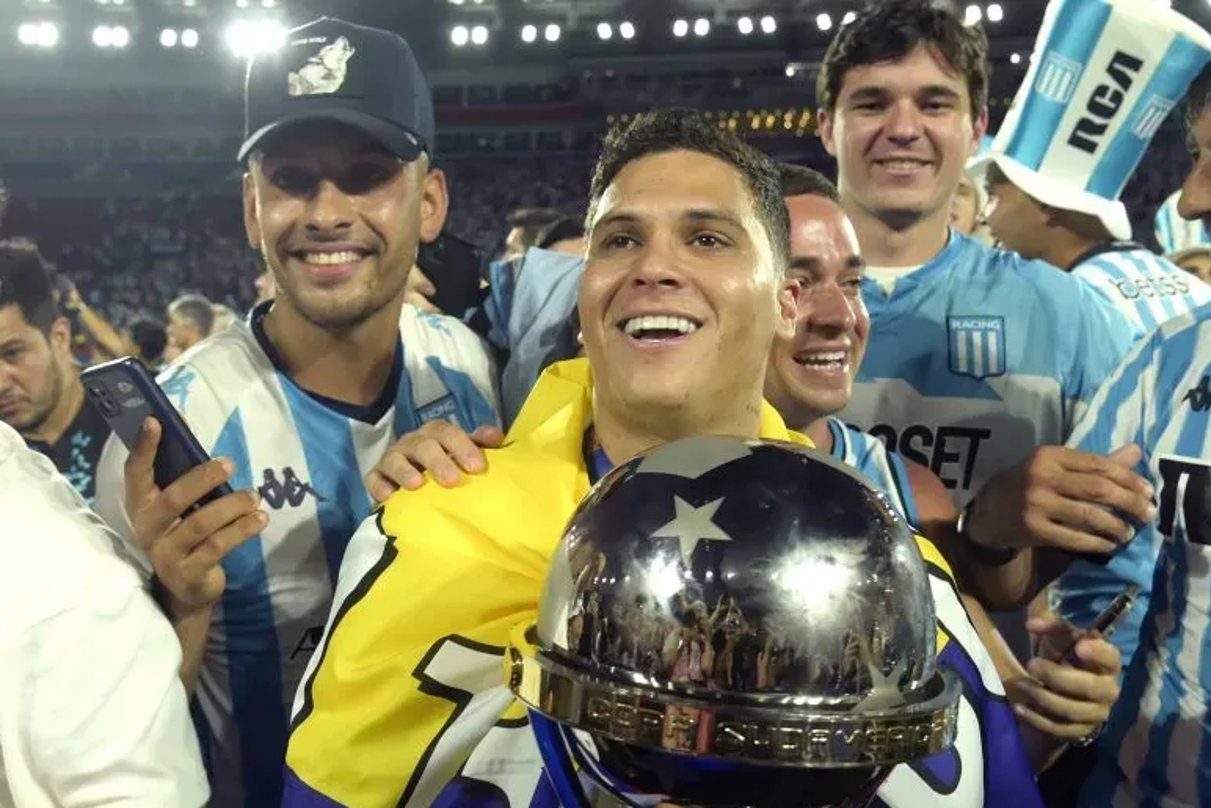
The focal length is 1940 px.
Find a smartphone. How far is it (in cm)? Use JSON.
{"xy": [140, 404], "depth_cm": 160.0}
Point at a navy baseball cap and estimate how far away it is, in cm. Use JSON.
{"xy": [341, 87], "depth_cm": 189.1}
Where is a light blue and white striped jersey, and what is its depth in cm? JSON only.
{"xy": [284, 560], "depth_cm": 188.9}
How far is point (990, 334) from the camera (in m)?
2.360
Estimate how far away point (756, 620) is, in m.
1.069
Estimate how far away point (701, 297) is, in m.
1.520
